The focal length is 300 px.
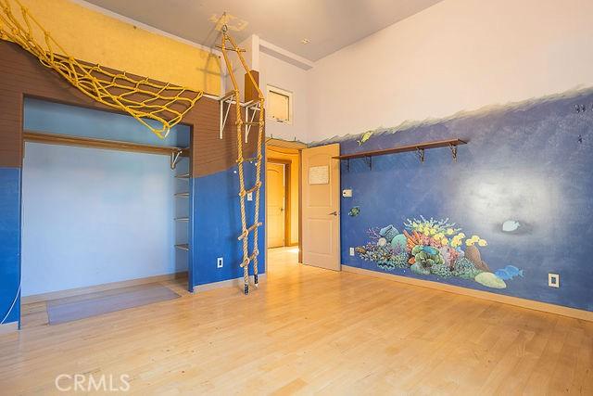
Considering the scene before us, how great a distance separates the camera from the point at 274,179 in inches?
285

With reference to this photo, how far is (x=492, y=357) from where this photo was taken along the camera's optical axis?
2082 millimetres

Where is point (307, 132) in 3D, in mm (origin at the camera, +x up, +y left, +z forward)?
(1212, -196, 5492)

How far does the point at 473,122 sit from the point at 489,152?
0.40 m

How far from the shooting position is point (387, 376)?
1.86 metres

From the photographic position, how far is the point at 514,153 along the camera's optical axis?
3.20 metres

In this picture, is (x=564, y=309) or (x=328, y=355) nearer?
(x=328, y=355)

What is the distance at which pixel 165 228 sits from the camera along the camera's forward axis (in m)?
4.22

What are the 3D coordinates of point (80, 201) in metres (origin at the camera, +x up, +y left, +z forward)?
(-0.04, 2.57, 3.54)

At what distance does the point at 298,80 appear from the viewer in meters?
5.42

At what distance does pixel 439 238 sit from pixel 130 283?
3.99 m

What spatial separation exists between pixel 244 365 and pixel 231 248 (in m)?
2.03

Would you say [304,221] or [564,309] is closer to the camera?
[564,309]

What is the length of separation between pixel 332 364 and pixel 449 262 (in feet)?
7.69

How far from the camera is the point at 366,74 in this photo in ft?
15.1

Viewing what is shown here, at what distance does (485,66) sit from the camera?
11.2 feet

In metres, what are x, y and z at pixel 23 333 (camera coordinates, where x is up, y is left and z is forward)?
(-1.11, 2.24, 2.44)

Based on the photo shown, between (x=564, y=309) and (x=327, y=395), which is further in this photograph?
(x=564, y=309)

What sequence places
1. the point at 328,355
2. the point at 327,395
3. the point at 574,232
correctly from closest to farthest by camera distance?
the point at 327,395 → the point at 328,355 → the point at 574,232

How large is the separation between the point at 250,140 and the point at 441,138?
247 cm

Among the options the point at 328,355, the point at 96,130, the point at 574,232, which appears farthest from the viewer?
the point at 96,130

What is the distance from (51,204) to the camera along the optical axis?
3352mm

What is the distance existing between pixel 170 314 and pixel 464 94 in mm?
4063
